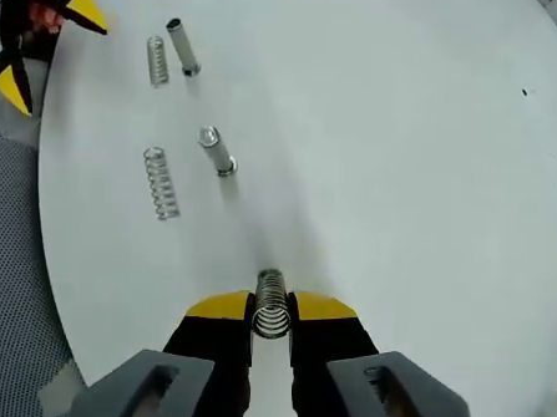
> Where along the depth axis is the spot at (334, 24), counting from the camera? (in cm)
20.6 cm
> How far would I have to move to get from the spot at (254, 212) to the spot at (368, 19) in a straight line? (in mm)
227 mm
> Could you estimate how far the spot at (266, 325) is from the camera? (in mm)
101 mm
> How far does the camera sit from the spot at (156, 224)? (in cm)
17.4 cm
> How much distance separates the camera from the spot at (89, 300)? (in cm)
16.2 cm
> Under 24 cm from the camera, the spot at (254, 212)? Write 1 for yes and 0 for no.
1
